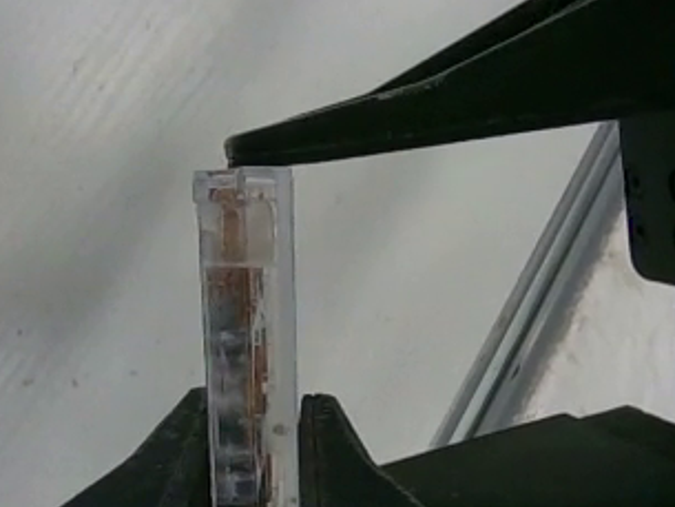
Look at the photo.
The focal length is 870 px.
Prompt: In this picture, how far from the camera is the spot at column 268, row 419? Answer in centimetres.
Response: Approx. 13 centimetres

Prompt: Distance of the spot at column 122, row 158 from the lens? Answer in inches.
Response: Approx. 11 inches

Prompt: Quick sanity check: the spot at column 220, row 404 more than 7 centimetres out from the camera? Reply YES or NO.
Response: YES

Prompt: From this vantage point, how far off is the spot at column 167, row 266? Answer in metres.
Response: Approx. 0.29 metres

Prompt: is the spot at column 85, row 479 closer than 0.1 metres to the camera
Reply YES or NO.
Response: NO

